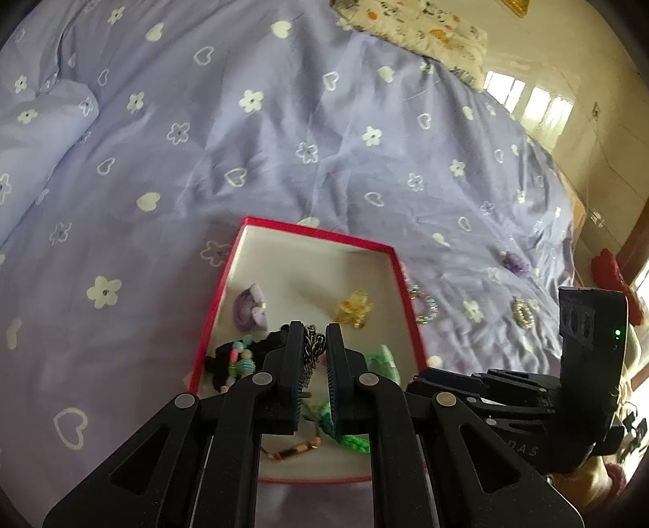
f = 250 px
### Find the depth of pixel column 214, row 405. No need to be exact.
approximately 0.07 m

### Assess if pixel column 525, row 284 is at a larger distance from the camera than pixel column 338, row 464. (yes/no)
yes

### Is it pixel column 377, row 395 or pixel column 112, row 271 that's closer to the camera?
pixel column 377, row 395

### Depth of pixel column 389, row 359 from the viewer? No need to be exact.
approximately 0.23 m

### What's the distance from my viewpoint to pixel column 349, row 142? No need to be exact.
approximately 0.45 m

